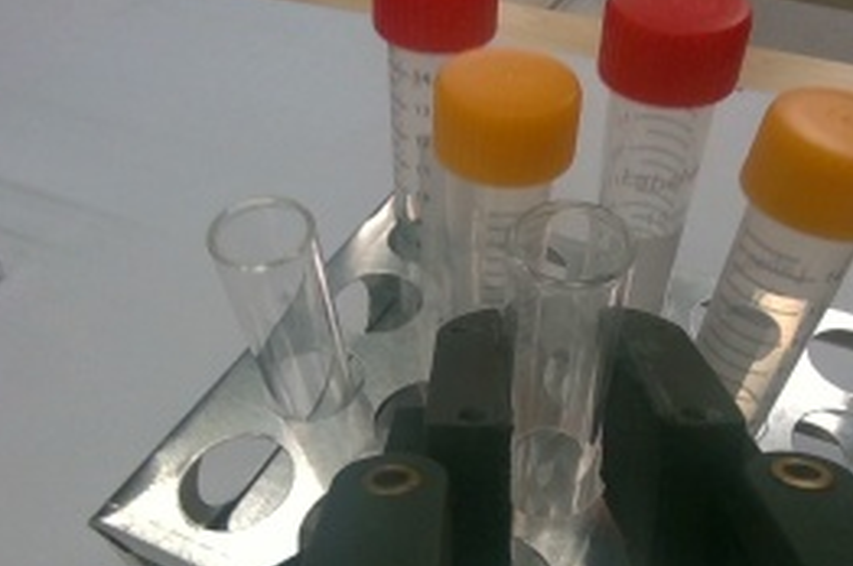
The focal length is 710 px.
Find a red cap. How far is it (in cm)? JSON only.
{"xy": [675, 30], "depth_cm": 9.5}
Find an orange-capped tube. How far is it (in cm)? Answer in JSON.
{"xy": [838, 161], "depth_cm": 8.4}
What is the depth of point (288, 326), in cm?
10.8
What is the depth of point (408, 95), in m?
0.12
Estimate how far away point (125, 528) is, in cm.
11.2
